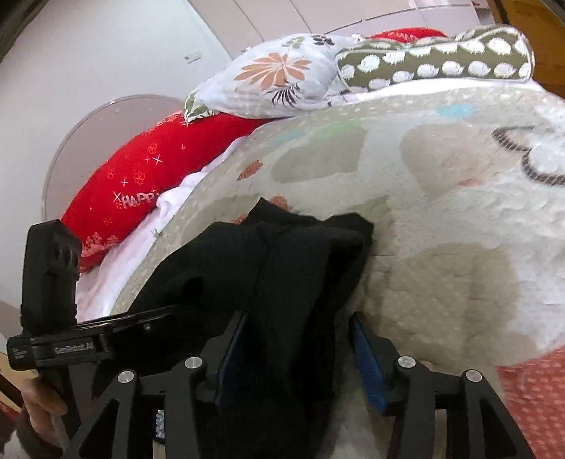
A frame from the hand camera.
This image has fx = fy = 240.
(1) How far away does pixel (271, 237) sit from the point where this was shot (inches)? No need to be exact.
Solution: 6 in
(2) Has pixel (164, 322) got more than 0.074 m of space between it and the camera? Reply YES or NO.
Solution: YES
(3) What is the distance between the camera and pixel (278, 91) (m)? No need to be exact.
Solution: 0.47 m
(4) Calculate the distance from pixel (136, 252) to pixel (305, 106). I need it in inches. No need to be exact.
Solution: 20 in
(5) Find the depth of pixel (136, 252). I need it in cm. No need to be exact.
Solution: 49 cm
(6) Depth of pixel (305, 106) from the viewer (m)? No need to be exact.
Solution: 0.47 m
